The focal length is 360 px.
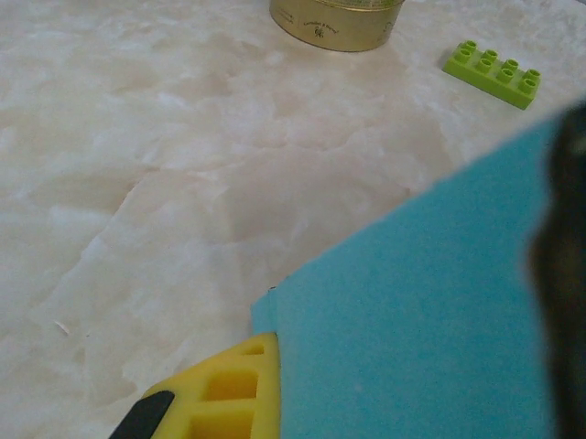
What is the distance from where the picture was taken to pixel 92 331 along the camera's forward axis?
12.9 cm

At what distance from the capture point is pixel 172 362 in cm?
12.7

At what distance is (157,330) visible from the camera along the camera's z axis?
0.132 metres

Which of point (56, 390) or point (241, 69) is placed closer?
point (56, 390)

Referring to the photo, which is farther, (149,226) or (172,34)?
(172,34)

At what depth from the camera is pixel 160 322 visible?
0.134 m

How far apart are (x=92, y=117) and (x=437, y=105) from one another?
0.683 ft

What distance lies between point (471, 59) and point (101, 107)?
249 mm

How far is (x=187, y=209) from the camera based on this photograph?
163 millimetres

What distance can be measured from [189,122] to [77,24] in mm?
114

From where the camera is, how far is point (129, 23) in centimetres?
23.6

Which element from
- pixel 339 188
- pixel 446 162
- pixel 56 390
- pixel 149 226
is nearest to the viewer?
pixel 56 390

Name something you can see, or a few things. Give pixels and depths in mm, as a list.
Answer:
- tin [339,18]: 236 mm

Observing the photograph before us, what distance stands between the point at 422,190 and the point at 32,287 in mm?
182

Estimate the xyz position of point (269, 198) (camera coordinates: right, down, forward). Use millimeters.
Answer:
(-8, -11, 173)

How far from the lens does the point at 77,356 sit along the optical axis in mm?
124

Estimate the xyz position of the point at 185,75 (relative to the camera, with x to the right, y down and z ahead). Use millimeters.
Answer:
(-61, -88, 215)

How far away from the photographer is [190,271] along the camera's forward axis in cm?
14.7
